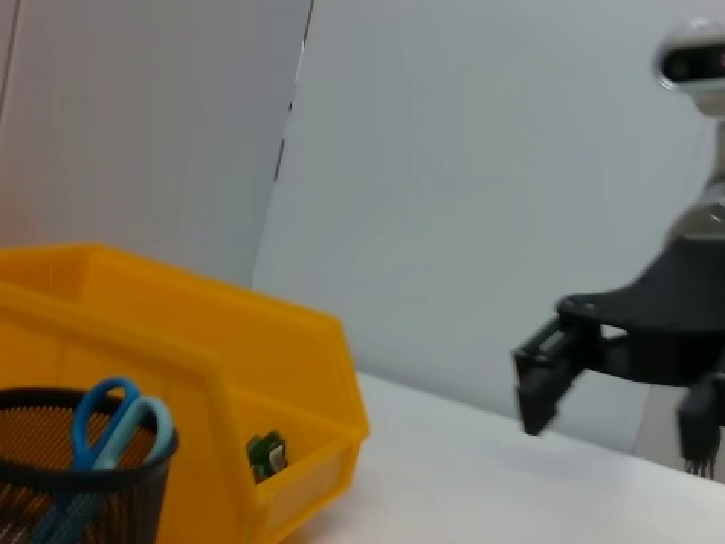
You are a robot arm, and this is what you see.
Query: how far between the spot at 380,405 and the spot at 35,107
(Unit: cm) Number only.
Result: 38.3
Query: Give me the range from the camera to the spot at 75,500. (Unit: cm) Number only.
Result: 32.4
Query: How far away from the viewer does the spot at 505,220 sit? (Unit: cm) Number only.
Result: 85.5
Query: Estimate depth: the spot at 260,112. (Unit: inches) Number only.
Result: 33.7
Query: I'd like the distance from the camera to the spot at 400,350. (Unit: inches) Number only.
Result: 35.4
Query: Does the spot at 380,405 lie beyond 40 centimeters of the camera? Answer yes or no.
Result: yes
